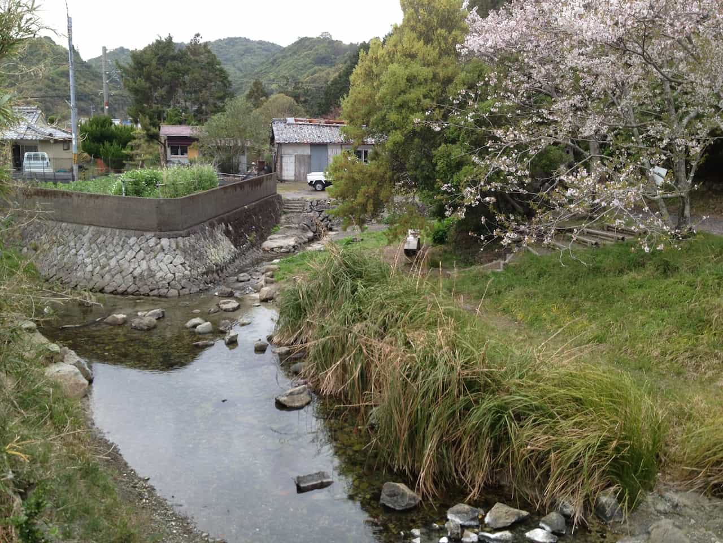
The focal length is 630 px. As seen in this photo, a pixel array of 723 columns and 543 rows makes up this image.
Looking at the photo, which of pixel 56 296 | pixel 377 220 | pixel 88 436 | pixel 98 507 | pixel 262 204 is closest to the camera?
pixel 98 507

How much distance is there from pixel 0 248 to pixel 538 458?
21.4 ft

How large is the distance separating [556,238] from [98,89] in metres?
58.7

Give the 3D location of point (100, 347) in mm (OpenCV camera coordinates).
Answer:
(-5687, 1645, 13844)

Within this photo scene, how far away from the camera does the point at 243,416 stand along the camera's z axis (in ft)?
34.4

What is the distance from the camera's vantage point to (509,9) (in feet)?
58.2

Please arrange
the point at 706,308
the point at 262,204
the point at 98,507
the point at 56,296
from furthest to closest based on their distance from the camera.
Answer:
the point at 262,204
the point at 56,296
the point at 706,308
the point at 98,507

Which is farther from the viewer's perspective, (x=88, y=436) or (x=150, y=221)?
(x=150, y=221)

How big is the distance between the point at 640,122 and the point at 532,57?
3010 mm

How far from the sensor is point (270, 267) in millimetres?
21109

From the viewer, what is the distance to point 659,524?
689 cm

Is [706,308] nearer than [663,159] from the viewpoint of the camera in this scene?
Yes

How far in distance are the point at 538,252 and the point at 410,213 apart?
3639 mm

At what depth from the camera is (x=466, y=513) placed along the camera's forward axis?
24.8 feet

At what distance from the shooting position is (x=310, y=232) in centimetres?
2862

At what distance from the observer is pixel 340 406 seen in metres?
10.5

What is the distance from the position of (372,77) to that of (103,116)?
27.6 meters

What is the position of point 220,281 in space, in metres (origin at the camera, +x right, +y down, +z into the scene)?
(-4.41, 0.31, 19.84)

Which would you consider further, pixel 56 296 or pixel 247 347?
pixel 56 296

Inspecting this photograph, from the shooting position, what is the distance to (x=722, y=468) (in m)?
7.44

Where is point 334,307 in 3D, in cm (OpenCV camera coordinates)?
(-52, 68, 1198)

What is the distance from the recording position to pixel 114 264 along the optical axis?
18484 mm

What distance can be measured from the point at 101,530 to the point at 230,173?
34584 mm
